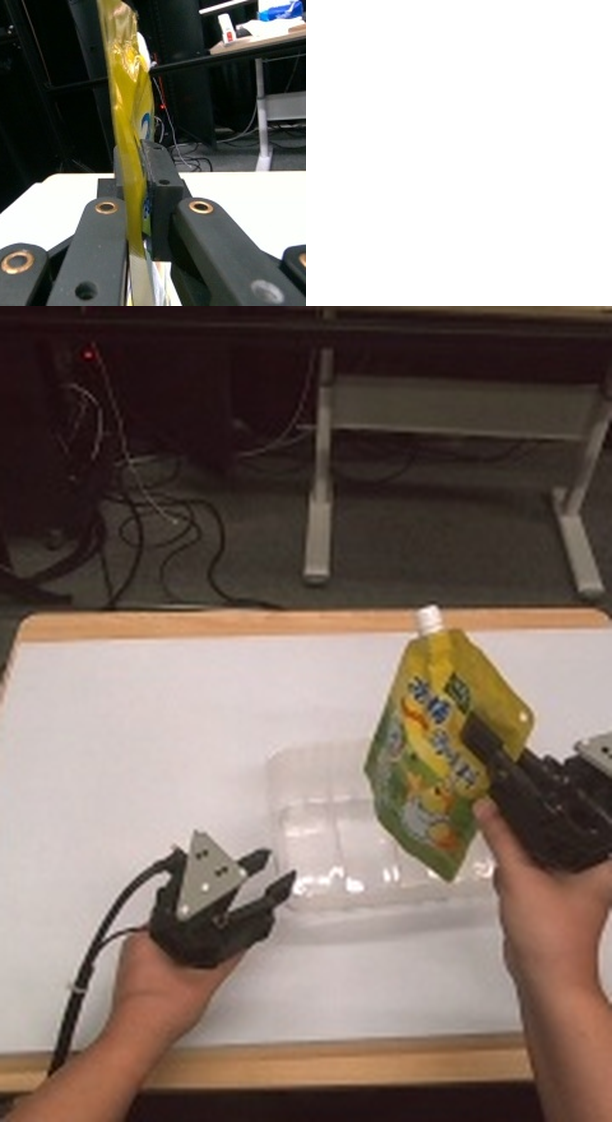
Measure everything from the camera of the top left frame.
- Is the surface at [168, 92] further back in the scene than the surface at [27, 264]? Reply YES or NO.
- YES
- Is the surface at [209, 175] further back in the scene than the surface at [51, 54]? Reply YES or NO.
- NO
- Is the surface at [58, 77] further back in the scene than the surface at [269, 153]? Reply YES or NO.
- NO
